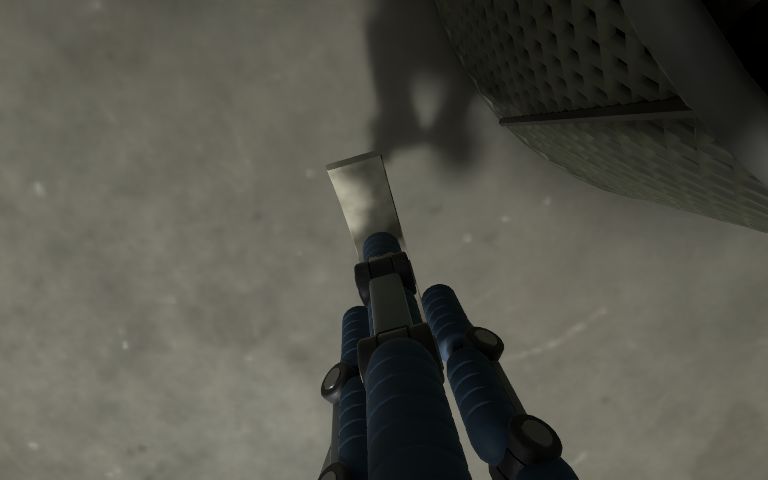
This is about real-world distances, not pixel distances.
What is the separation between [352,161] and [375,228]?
34mm

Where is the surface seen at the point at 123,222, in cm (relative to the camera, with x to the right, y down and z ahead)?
(-17.6, -1.2, 28.0)

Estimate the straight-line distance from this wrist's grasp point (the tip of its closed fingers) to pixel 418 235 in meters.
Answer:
0.123

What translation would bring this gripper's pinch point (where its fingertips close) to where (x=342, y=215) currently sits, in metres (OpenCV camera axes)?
(-0.034, -0.044, 0.112)

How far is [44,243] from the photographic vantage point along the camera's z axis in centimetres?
28.1

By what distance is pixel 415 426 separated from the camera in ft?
0.214

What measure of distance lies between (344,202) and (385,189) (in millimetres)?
18

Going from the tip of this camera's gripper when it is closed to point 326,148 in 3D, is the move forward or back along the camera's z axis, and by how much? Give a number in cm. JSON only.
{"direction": "forward", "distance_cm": 10.2}

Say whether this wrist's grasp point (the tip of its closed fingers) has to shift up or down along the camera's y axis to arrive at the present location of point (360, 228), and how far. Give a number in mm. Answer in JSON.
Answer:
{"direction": "up", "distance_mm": 32}

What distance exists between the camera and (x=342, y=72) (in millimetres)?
266

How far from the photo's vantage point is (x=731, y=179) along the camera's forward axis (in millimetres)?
127

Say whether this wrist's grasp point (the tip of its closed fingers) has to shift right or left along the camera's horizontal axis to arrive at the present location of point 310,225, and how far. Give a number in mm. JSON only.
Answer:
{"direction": "left", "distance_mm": 56}

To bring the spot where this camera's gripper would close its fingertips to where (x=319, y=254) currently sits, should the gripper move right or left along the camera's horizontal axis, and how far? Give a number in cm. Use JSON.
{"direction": "left", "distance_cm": 5.0}

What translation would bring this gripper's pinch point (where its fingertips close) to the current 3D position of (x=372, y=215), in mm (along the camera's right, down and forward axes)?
(-10, -38, 5)

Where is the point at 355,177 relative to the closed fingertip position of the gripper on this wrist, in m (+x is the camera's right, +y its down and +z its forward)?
(-0.017, -0.052, -0.007)

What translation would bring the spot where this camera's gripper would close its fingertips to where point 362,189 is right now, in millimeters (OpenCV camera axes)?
(-14, -48, -2)

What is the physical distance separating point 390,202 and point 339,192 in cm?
2.2

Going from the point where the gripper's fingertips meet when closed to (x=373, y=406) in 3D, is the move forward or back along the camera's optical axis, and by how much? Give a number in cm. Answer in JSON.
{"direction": "back", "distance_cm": 9.9}

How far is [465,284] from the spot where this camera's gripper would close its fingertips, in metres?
0.138

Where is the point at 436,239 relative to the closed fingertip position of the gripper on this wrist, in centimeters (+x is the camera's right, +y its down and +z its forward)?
(3.2, -2.7, 11.9)
